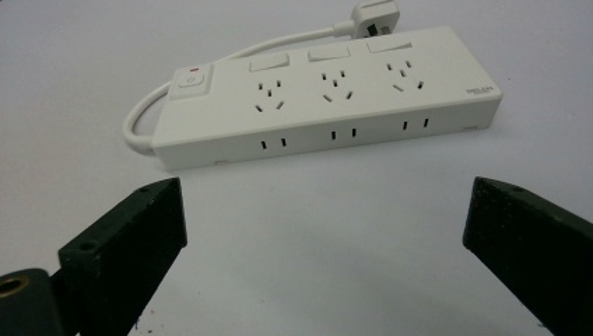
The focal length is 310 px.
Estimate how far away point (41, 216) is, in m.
0.20
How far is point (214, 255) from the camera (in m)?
0.16
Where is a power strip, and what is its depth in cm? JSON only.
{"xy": [329, 91], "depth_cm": 19.5}
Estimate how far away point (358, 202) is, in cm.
17.0
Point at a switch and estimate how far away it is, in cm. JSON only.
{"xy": [190, 79], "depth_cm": 22.3}
